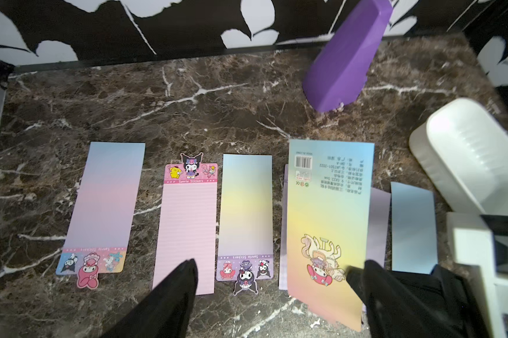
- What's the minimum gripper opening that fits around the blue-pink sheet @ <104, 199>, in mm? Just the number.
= 98
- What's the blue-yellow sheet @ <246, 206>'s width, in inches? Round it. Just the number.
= 4
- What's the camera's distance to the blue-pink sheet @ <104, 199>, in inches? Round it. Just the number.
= 13
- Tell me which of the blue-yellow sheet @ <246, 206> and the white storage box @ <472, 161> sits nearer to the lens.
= blue-yellow sheet
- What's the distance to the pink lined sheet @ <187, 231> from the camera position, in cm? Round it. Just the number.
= 34
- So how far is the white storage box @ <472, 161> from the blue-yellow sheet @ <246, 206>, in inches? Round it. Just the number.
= 21
